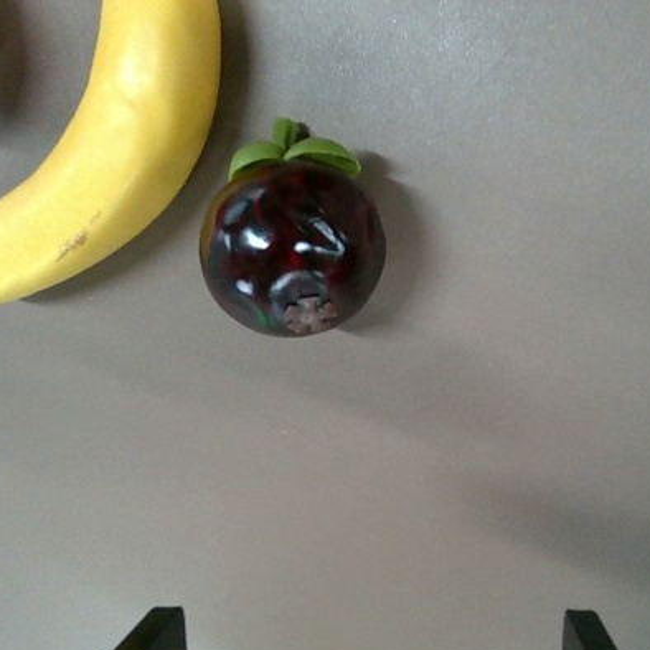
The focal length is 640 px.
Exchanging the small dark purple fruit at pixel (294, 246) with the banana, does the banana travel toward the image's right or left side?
right
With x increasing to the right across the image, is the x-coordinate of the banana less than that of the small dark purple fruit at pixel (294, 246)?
yes
